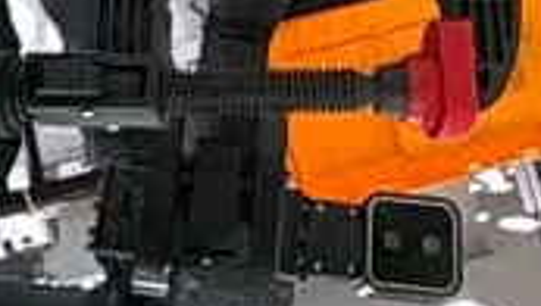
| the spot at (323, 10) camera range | 0.61 m |
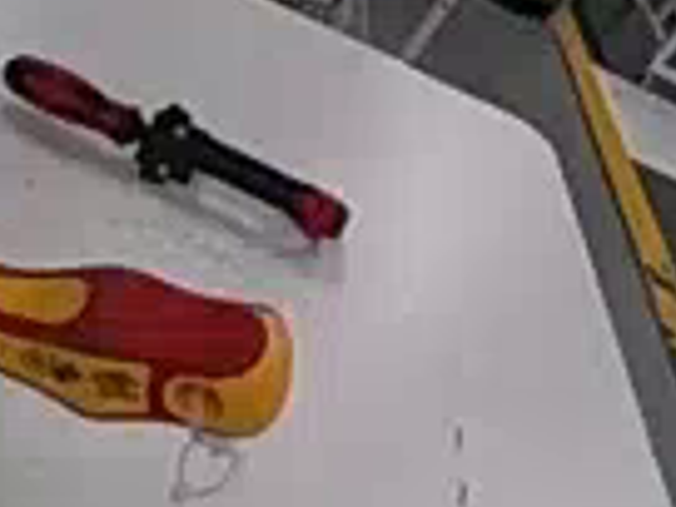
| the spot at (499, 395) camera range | 0.61 m |
